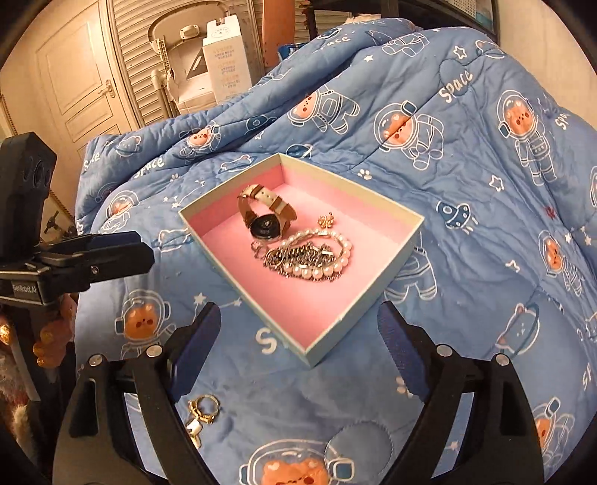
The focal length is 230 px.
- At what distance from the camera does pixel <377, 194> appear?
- 20.5cm
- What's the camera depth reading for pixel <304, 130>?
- 33.1cm
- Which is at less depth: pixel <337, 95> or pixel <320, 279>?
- Pixel <320, 279>
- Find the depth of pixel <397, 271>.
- 19.4cm
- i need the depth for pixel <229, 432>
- 12.1cm
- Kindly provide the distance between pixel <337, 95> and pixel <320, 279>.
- 25.3cm
